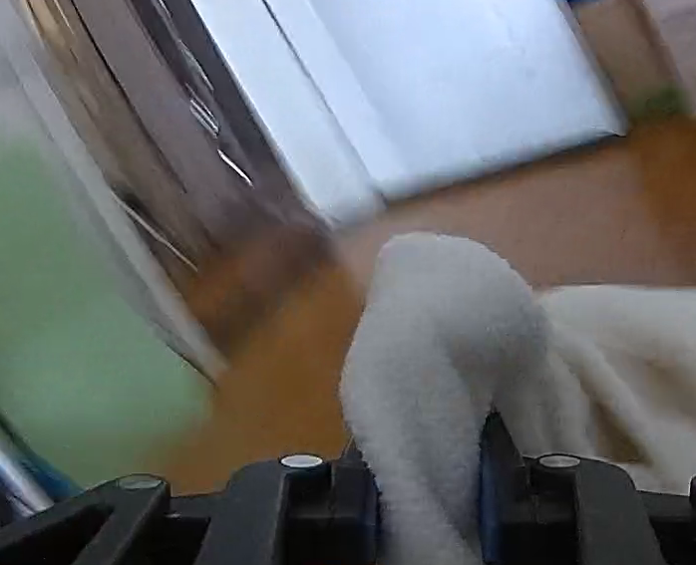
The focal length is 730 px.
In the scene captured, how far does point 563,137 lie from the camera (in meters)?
1.444

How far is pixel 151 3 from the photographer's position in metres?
2.420

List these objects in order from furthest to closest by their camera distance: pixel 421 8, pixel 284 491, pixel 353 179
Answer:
pixel 353 179 → pixel 421 8 → pixel 284 491

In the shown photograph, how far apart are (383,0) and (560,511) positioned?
64.09 inches

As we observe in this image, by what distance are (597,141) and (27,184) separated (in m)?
1.080

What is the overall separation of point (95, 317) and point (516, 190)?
827 millimetres

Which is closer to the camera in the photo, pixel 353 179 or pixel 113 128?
pixel 353 179

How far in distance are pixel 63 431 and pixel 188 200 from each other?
165.4cm

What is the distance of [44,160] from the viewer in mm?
1273

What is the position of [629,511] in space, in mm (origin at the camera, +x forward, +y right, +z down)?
(79, 32, 27)

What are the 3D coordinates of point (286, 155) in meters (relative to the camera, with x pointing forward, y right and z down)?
(2.077, -0.174, -0.353)

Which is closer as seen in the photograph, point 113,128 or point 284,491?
point 284,491

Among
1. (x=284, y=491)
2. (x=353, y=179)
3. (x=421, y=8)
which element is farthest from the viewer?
(x=353, y=179)

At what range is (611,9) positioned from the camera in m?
1.253

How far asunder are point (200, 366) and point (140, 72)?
1.612 metres

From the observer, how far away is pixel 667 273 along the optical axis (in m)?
0.824

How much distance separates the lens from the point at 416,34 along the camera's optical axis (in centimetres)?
156.5

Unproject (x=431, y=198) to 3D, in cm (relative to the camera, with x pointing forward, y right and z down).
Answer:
(172.4, 19.2, -19.4)

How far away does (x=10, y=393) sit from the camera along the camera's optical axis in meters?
1.108

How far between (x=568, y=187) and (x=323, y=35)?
0.788m

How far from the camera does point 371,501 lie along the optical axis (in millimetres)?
95

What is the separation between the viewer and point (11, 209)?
120.1 centimetres

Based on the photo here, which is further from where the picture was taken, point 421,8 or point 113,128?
point 113,128
